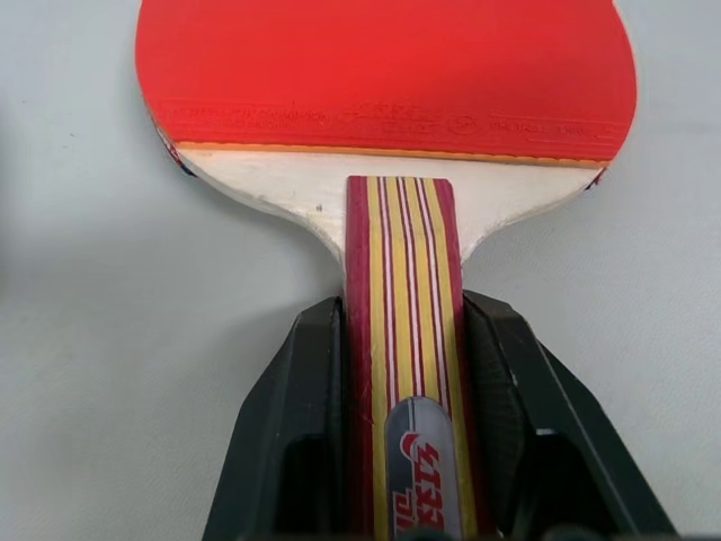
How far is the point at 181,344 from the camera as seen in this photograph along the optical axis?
0.343ft

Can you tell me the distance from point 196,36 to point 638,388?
5.50 inches

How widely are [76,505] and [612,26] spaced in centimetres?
18.1

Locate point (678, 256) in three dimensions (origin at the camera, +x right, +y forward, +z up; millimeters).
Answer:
(92, 125, 4)

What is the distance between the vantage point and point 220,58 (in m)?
0.109

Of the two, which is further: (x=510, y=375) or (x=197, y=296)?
(x=197, y=296)

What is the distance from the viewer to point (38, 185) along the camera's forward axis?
115 millimetres

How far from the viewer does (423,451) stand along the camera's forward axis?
0.232 ft

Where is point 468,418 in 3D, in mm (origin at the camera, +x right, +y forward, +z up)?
(19, 75, -25)

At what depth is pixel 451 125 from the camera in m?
0.110

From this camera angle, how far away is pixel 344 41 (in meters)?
0.114

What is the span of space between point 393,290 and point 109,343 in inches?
2.75

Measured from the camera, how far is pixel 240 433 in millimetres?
61

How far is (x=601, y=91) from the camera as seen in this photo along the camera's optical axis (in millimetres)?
118

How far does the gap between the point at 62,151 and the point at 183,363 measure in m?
0.070

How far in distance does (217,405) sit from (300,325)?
3.8 centimetres

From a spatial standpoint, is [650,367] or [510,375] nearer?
[510,375]

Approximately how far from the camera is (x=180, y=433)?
0.096m

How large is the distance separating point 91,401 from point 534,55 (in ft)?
0.461

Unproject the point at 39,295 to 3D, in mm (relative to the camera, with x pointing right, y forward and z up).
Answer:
(-77, 105, -6)

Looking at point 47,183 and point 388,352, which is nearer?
point 388,352
